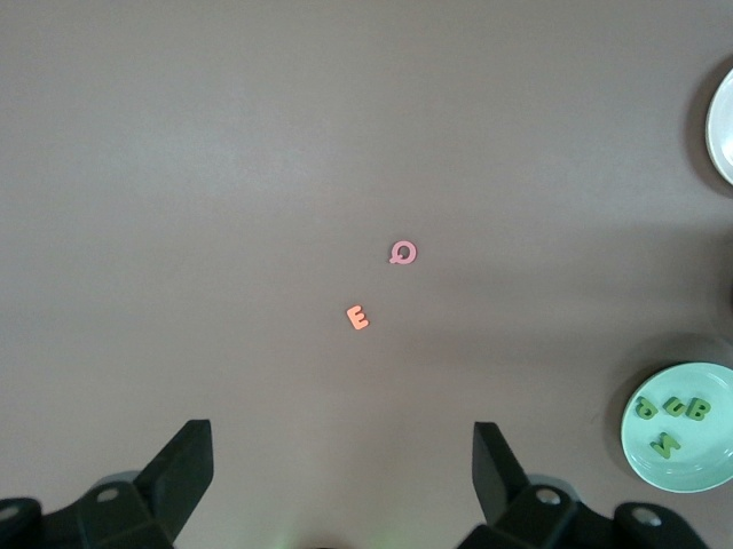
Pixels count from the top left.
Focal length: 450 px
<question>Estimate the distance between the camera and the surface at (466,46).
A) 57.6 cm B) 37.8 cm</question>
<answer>A)</answer>
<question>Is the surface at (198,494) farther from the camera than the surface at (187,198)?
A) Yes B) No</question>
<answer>B)</answer>
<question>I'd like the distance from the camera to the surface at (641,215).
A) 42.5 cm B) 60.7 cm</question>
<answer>B)</answer>
